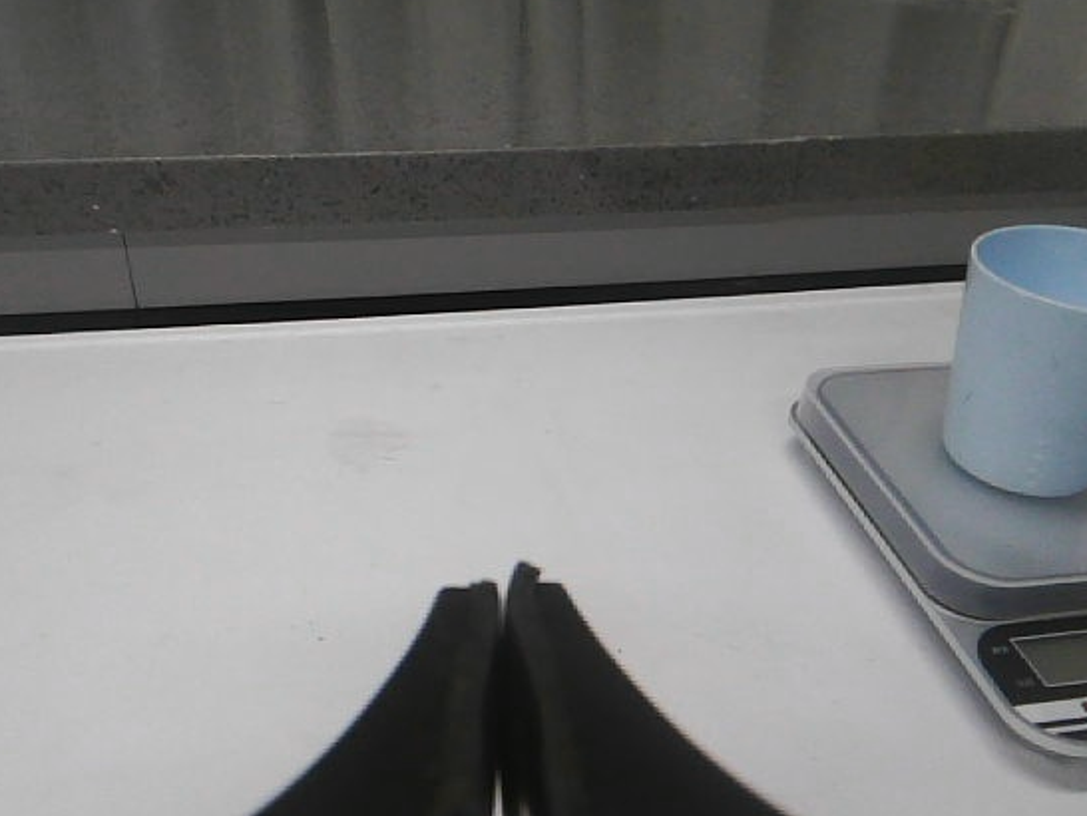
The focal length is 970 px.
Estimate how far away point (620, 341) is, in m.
0.546
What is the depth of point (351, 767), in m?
0.078
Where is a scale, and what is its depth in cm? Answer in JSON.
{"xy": [1022, 578], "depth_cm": 33.4}
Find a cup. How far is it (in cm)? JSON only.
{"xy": [1040, 408], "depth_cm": 34.4}
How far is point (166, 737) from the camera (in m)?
0.314
